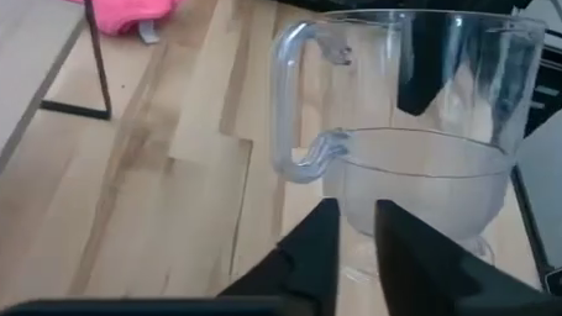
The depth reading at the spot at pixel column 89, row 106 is 18.2 in.
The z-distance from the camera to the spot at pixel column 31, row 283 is 14.1 in.
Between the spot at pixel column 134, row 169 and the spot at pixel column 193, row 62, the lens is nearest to the spot at pixel column 134, row 169.
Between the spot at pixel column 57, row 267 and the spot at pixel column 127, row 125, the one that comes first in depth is the spot at pixel column 57, row 267.
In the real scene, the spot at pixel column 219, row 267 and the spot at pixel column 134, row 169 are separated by 5.4 in, point to point.
